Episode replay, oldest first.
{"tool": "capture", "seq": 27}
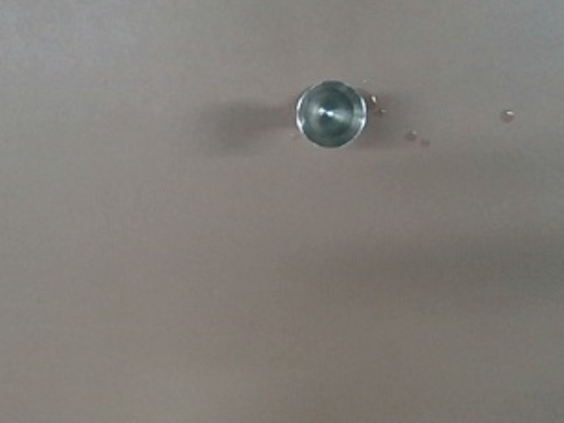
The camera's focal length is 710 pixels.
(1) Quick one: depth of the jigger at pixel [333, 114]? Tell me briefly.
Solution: 59.8 centimetres or so.
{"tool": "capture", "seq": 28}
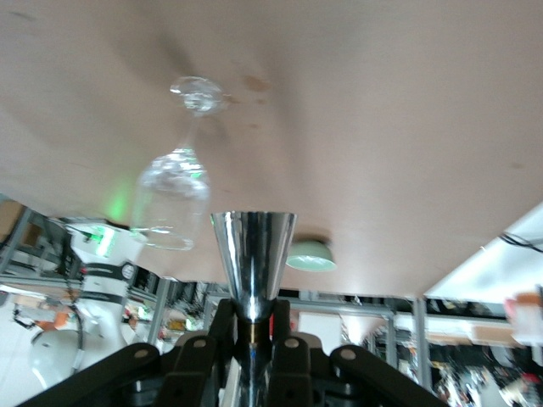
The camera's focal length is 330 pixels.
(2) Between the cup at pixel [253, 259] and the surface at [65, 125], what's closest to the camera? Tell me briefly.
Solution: That would be the cup at pixel [253, 259].
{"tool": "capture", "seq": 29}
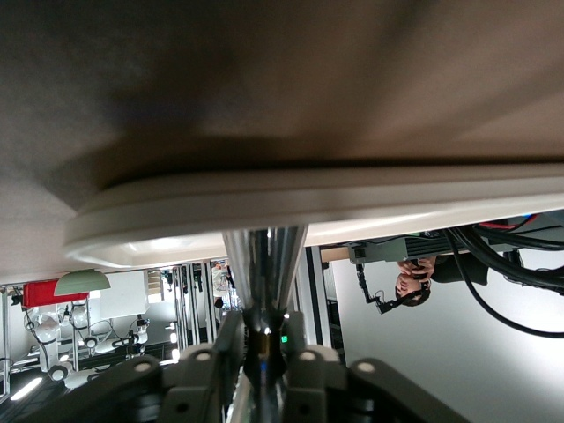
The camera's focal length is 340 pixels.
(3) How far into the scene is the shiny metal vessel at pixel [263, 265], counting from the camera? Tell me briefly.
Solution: Estimated at 12.7 centimetres.
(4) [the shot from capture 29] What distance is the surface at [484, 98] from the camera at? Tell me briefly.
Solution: It's 6.1 centimetres away.
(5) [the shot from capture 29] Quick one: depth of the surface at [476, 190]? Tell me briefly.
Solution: It's about 8.9 centimetres away.
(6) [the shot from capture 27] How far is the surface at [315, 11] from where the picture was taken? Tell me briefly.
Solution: Its depth is about 59.5 centimetres.
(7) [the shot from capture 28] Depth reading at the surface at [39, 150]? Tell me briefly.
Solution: The depth is 59.1 centimetres.
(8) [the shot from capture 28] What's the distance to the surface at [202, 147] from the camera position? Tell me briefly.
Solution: The surface at [202, 147] sits about 52.7 centimetres away.
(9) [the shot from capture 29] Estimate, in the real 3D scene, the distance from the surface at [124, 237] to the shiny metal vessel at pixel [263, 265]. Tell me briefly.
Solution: It's about 6.7 centimetres.
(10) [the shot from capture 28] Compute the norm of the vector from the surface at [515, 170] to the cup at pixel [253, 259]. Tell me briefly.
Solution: Just about 51.9 centimetres.
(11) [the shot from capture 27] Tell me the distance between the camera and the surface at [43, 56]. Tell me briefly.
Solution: Looks like 59.4 centimetres.
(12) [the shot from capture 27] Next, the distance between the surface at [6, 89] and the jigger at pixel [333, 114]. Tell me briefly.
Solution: Roughly 28.3 centimetres in a straight line.
